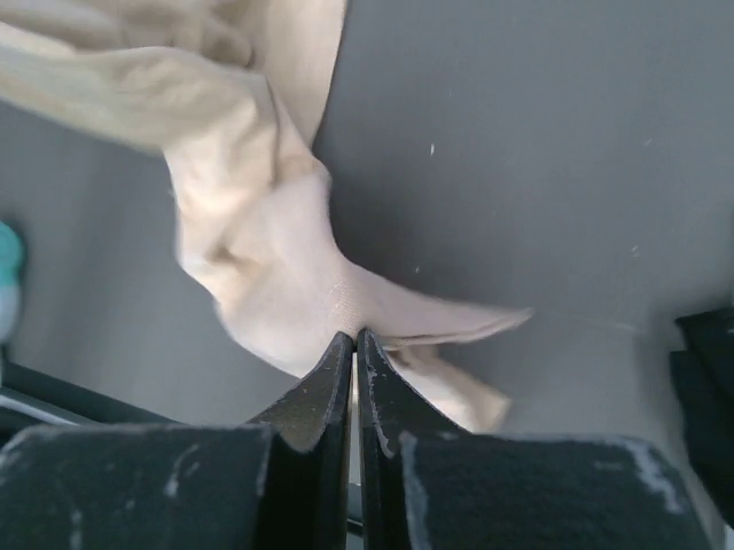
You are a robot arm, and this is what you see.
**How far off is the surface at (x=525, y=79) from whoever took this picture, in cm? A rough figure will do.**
approximately 38 cm

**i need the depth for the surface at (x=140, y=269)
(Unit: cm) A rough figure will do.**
approximately 48 cm

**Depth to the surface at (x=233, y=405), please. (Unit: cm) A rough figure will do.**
approximately 43 cm

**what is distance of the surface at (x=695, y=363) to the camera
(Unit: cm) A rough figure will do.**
approximately 28 cm

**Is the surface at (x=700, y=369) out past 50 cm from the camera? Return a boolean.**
false

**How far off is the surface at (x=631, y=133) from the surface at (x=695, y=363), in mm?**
approximately 181 mm

